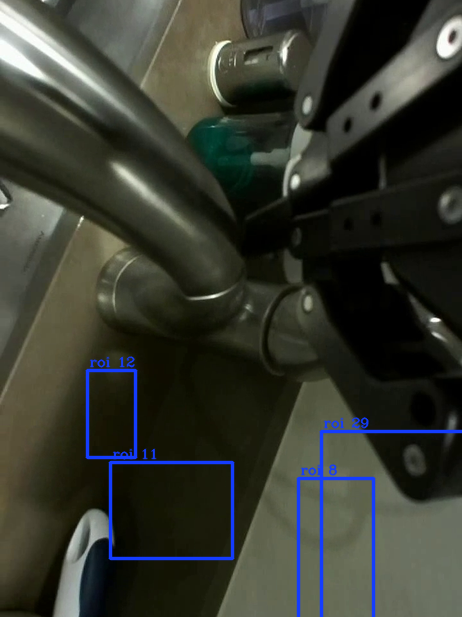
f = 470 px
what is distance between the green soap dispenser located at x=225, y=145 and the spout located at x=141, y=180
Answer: 25.6 cm
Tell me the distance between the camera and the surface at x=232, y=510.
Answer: 33.5 cm
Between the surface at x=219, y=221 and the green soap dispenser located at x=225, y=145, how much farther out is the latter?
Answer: 21.2 cm
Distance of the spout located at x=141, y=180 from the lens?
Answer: 11.2 cm
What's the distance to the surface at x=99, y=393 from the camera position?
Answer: 33.9 cm
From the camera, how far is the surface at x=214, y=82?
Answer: 36.4 cm
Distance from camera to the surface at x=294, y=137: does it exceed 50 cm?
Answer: No
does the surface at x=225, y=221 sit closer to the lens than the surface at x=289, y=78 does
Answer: Yes
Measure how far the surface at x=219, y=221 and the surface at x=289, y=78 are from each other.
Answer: 23.8 cm
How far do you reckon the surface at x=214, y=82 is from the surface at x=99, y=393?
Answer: 24.9 cm
